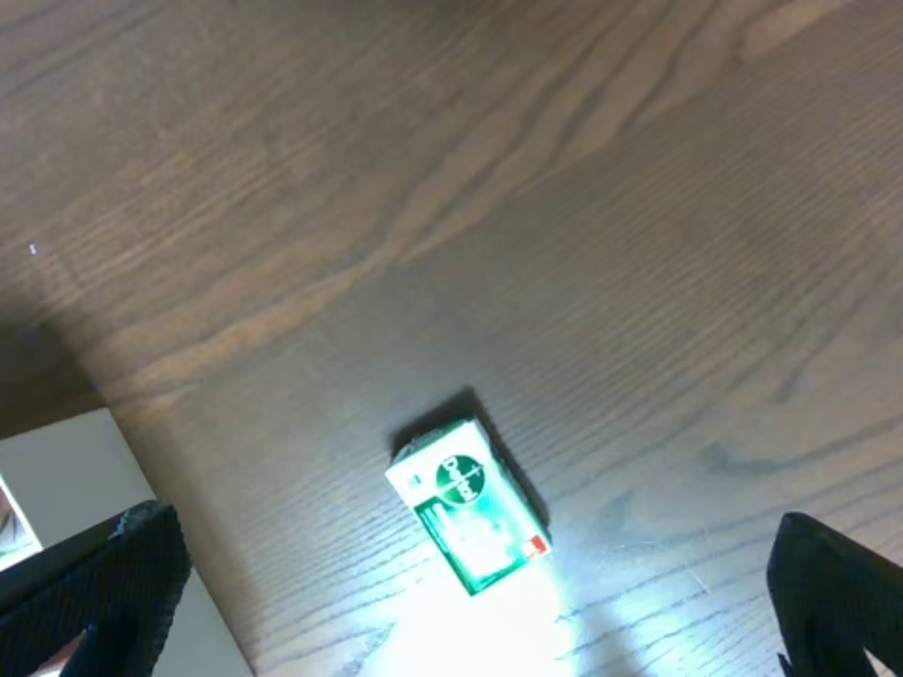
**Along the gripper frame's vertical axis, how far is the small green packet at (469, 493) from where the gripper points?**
In the tool frame, the vertical correction needed to align with the small green packet at (469, 493) is 14.2 cm down.

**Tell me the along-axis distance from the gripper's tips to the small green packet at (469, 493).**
Along the tool axis, the small green packet at (469, 493) sits beyond the tool tip by 19.1 cm.

